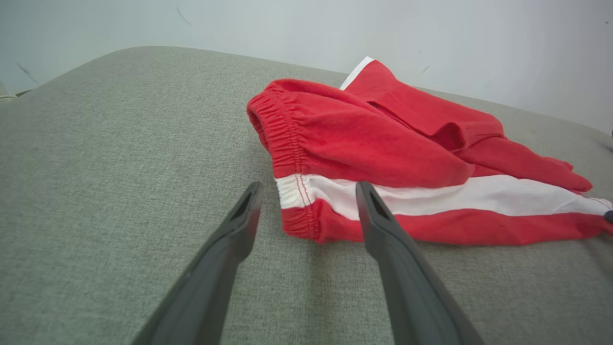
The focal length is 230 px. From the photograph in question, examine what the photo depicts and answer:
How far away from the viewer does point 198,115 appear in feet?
0.680

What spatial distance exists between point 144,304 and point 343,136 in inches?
5.24

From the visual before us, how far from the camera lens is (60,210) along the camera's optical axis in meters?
0.131

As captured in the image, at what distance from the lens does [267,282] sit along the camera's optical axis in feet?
0.412

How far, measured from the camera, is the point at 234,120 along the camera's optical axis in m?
0.209

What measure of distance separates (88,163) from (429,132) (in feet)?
0.788

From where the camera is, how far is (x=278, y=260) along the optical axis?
5.25 inches

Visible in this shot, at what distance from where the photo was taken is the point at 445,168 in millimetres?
153

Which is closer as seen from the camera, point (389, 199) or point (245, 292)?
point (245, 292)

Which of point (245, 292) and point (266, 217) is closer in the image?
point (245, 292)

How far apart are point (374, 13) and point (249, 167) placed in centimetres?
50.1

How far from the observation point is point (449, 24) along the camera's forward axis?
48.0 centimetres

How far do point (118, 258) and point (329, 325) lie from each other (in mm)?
118

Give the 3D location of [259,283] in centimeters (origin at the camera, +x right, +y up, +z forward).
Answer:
(-2.5, -5.4, 12.5)

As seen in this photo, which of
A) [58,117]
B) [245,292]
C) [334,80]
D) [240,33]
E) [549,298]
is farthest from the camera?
[240,33]

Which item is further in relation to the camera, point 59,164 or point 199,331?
point 59,164

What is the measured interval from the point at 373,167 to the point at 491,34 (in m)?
0.606

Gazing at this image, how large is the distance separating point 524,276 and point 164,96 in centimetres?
33.6

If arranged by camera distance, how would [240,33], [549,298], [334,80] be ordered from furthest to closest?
1. [240,33]
2. [334,80]
3. [549,298]

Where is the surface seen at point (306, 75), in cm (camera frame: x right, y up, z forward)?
(0.1, 14.6, 30.5)

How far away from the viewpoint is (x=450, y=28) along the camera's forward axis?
0.484 m

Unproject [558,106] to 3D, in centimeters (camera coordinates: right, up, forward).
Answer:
(68.4, 21.3, 57.8)

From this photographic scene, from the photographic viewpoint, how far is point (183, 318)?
5.5 cm
